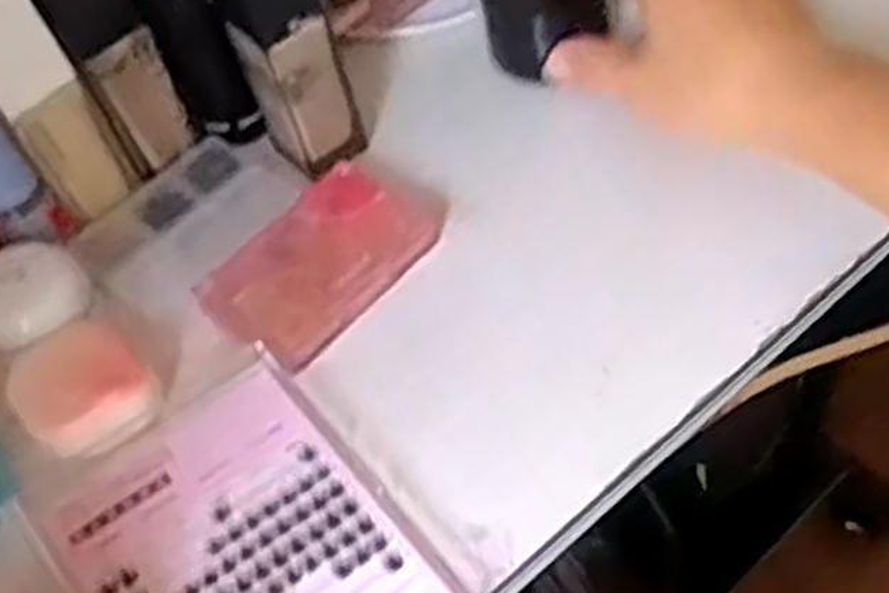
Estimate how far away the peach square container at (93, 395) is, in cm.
39.6
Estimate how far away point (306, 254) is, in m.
0.425
